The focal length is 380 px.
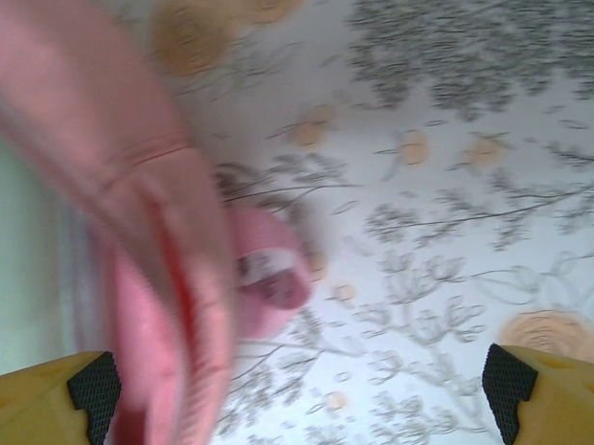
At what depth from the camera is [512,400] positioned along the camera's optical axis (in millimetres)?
83

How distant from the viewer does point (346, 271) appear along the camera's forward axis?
17.5cm

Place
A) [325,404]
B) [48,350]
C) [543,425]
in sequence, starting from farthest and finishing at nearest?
1. [325,404]
2. [48,350]
3. [543,425]

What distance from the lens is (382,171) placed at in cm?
16.7

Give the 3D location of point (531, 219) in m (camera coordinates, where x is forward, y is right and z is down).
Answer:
(0.156, 0.098, -0.001)

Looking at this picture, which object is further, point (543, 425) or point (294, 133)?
point (294, 133)

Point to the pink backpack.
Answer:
(149, 273)

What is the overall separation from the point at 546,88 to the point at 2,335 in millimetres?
222

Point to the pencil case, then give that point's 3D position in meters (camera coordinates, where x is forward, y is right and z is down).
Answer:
(193, 215), at (0.131, -0.036, -0.002)

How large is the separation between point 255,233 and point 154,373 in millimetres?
71

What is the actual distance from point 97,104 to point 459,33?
0.471ft

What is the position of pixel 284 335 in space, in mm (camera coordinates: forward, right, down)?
(184, -6, 56)

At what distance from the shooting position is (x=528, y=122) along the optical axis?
0.502 feet

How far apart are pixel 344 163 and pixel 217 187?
0.06 m

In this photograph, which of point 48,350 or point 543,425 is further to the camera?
point 48,350

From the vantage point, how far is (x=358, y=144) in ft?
0.55

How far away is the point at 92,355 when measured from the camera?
8.6 centimetres

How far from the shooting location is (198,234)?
5.17 inches

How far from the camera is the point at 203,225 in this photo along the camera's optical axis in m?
0.13
